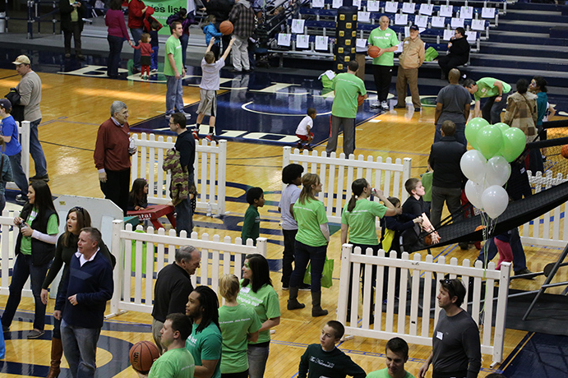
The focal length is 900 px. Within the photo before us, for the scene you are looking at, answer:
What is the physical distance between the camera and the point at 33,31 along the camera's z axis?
1243 inches

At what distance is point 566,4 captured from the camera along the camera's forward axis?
27.6m

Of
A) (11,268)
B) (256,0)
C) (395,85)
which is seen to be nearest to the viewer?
(11,268)

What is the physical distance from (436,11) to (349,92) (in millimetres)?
12588

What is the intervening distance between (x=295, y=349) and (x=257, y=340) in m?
1.84

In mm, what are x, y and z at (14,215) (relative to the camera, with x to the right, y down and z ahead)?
(-2848, 282, 9570)

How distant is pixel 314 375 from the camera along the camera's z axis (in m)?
6.17

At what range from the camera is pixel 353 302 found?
29.1 ft

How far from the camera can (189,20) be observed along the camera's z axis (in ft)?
83.2

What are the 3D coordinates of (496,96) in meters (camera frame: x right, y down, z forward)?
(3.41, -1.48, 14.46)

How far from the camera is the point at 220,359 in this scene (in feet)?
20.3

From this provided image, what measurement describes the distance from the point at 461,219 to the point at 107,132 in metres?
4.45

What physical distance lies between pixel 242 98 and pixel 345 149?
6745mm

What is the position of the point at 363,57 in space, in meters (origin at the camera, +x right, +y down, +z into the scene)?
(2.01, -3.33, 22.80)

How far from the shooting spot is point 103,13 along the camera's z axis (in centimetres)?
3186

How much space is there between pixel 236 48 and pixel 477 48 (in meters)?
6.61

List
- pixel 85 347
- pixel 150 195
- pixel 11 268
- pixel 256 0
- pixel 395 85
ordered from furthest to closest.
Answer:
1. pixel 256 0
2. pixel 395 85
3. pixel 150 195
4. pixel 11 268
5. pixel 85 347

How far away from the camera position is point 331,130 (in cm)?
1507

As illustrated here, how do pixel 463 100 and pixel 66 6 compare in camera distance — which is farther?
pixel 66 6

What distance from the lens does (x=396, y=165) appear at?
11.9 m

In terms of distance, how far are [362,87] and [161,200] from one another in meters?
3.95

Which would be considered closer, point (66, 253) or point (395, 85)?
point (66, 253)

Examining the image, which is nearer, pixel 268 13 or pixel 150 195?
pixel 150 195
